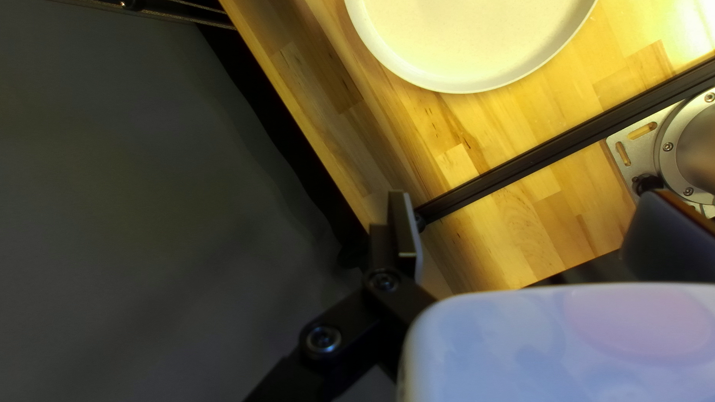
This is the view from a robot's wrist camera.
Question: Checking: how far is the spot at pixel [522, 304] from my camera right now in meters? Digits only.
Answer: 0.076

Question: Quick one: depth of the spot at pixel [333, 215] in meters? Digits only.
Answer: 0.641

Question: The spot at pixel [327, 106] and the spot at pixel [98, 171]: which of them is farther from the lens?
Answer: spot at pixel [327, 106]

